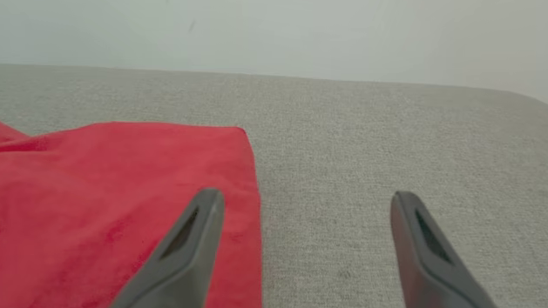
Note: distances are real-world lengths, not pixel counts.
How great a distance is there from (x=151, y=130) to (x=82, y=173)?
44 millimetres

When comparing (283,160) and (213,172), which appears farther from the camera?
(283,160)

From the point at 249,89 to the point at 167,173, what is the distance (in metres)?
0.201

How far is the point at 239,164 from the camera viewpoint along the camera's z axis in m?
0.239

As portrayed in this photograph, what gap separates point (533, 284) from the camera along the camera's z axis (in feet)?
0.735

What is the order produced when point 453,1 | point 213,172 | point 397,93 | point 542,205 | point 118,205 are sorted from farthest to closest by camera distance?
point 453,1 → point 397,93 → point 542,205 → point 213,172 → point 118,205

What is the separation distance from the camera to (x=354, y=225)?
0.827 feet

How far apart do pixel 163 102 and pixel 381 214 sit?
21.2 cm

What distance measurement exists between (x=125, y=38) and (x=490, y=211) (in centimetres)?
57.7

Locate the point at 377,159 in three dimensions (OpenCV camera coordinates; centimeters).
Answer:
(7.6, 0.4, 31.2)

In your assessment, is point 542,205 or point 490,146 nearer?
point 542,205

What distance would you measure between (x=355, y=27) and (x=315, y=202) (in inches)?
17.24

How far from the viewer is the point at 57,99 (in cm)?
37.4

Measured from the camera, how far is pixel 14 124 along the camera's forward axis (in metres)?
0.331

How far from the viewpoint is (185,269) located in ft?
0.270

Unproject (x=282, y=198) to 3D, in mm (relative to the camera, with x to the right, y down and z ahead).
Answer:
(5, 28, 267)

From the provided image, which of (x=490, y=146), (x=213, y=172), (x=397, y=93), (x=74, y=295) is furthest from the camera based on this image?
(x=397, y=93)

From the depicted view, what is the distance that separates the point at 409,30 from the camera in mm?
629

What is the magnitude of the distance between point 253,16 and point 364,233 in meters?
0.468

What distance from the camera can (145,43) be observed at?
2.185 feet

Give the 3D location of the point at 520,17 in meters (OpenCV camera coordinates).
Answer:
(0.369, -0.204, 0.608)

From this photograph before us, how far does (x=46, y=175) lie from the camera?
0.213m
